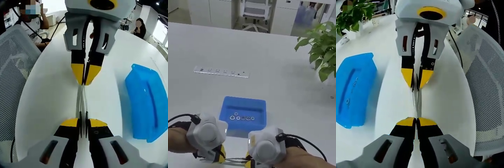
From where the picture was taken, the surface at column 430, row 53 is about 11.4 cm away.
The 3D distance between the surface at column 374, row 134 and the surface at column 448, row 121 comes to 15.1 cm.
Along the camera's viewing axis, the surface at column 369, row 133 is 9.7 cm out.
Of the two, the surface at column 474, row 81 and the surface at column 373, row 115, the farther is the surface at column 474, row 81.
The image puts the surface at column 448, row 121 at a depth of 13.1 cm.
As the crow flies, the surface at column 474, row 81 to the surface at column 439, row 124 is 19.5 cm.
